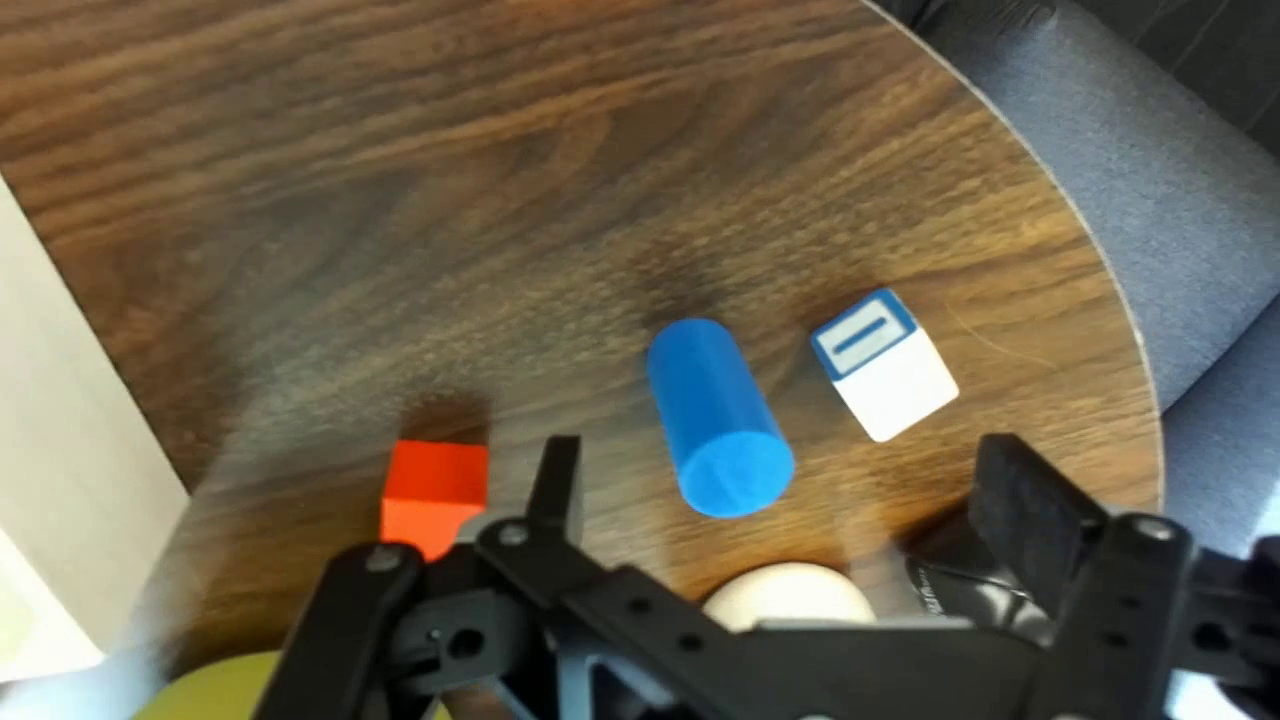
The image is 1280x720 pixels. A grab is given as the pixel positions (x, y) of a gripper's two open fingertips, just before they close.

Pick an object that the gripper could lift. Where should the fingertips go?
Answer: [[801, 394], [941, 304]]

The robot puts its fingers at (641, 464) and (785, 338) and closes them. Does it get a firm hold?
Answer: Yes

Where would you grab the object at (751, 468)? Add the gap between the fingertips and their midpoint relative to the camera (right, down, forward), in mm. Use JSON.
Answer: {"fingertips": [[626, 437], [795, 375]], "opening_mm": 52, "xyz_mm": [19, 12, 213]}

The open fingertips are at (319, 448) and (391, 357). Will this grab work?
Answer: No

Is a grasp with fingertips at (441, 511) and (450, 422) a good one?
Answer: Yes

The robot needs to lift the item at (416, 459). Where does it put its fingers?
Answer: [[354, 468], [519, 472]]

